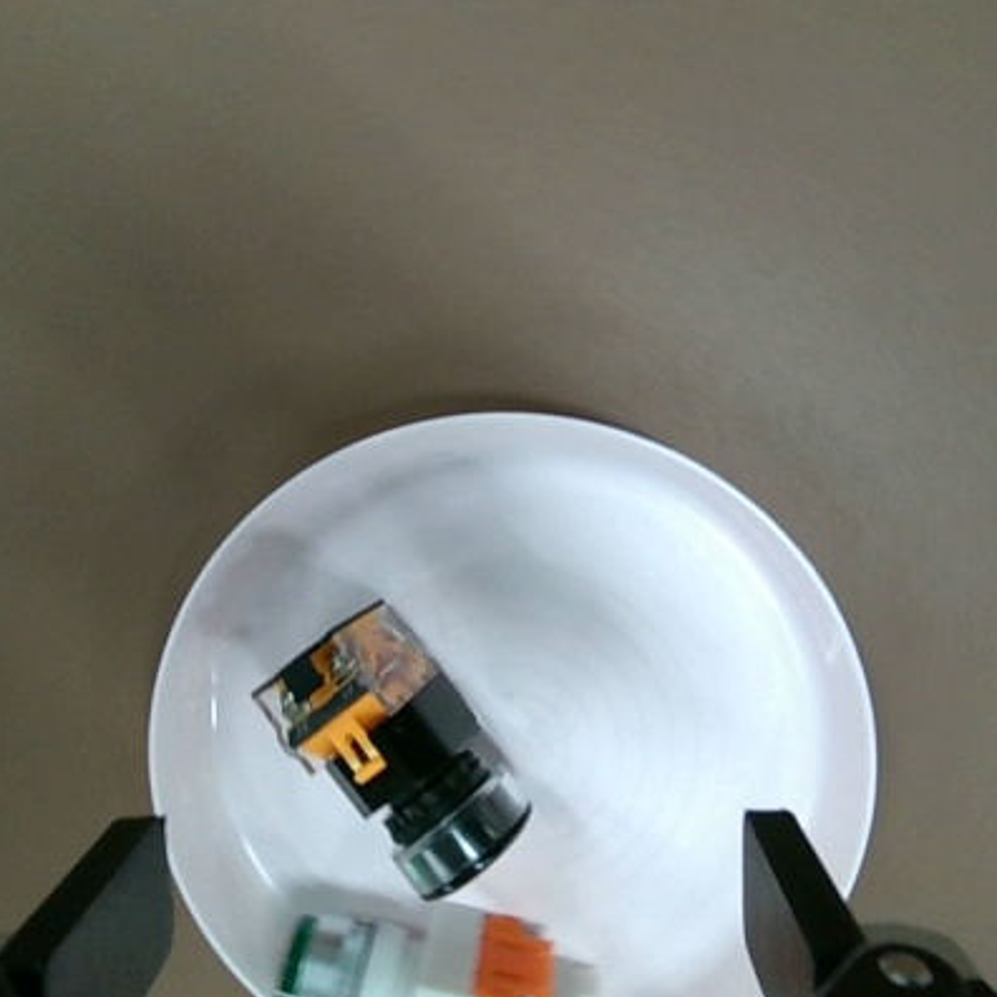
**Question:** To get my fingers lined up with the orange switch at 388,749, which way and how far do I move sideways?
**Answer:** Left: 1.9 cm.

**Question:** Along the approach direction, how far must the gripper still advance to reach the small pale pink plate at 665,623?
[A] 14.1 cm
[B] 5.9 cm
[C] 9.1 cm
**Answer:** [C] 9.1 cm

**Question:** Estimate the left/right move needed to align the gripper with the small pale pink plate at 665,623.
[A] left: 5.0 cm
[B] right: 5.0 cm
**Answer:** [B] right: 5.0 cm

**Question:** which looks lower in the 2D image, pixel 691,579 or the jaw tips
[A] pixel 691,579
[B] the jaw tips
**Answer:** [B] the jaw tips

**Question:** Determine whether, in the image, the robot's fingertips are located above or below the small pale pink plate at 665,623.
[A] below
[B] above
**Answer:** [A] below

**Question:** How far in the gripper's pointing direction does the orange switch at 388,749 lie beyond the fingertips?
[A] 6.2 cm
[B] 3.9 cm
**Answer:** [A] 6.2 cm

